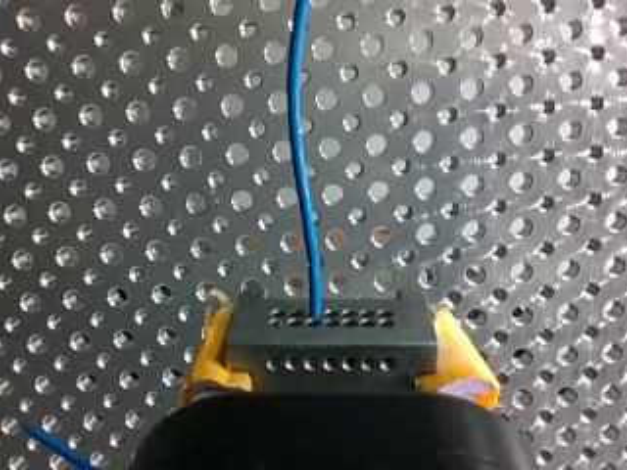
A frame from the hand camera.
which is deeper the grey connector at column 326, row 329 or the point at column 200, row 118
the point at column 200, row 118
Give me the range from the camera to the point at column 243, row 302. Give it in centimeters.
12.9 centimeters
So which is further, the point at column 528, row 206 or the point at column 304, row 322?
the point at column 528, row 206
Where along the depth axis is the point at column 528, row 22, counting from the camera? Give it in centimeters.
24.1 centimeters
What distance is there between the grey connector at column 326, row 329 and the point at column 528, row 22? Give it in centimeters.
18.3 centimeters
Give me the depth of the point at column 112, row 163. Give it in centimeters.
25.6 centimeters
